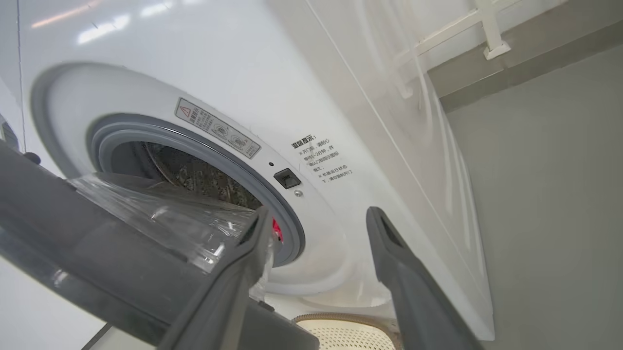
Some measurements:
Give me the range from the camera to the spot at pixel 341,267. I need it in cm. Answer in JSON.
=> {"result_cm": 35.4}
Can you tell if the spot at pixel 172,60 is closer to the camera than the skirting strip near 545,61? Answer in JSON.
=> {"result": true}
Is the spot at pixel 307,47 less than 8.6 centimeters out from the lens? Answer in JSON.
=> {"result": false}
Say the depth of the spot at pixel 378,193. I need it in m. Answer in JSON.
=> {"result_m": 0.203}
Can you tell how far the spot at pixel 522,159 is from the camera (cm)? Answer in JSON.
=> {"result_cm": 60.7}
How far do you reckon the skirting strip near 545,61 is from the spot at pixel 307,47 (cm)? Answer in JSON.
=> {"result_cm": 99.0}
